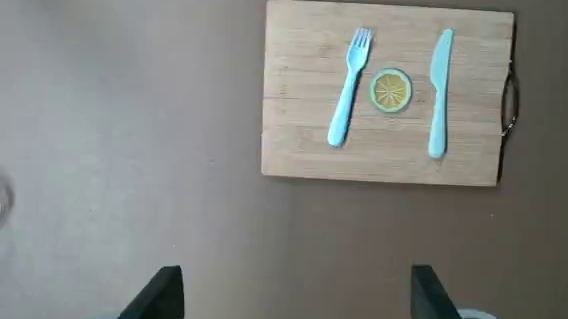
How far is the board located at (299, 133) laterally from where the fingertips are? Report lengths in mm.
With respect to the gripper tips, the lateral displacement of the board located at (299, 133) is 24 millimetres left.
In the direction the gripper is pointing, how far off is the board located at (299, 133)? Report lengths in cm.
To be level with the board located at (299, 133), the gripper must still advance 39.1 centimetres.
